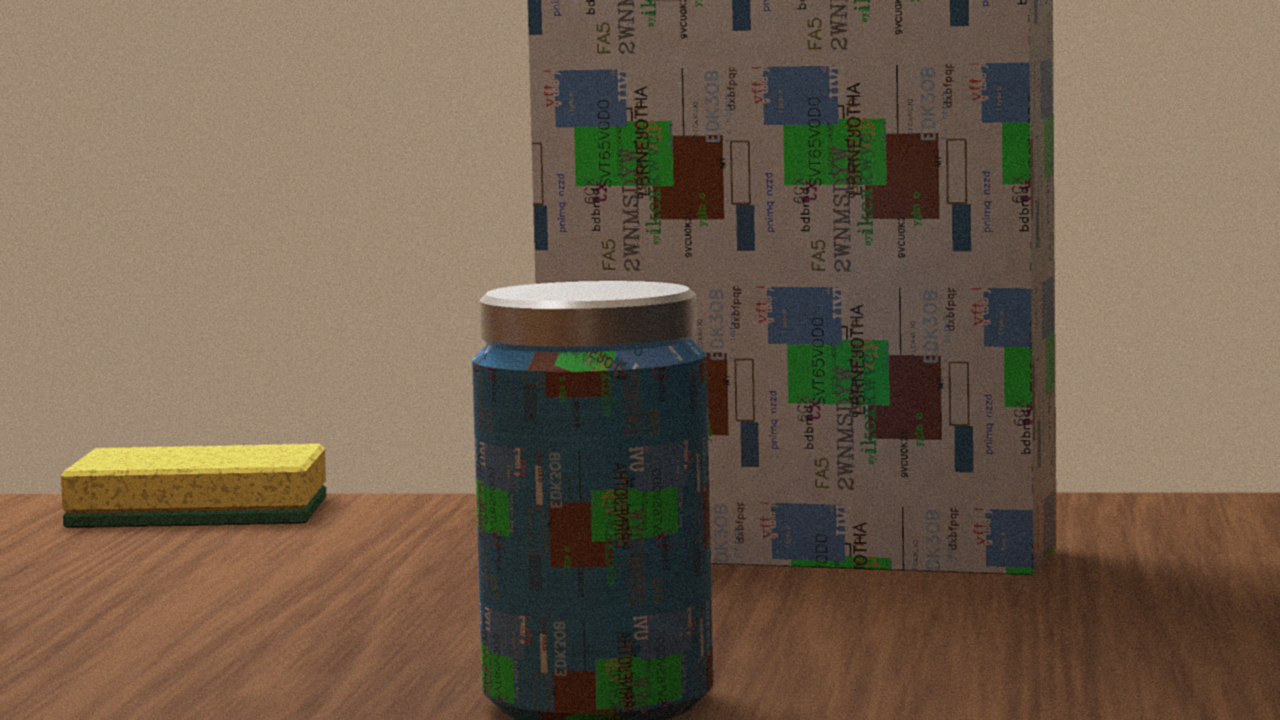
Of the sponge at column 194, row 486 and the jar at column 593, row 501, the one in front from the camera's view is the jar.
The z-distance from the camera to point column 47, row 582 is 44 inches.
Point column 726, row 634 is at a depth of 39 inches.
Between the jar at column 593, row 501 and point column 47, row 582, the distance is 13 inches.
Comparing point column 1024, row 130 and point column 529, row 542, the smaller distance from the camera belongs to point column 529, row 542.
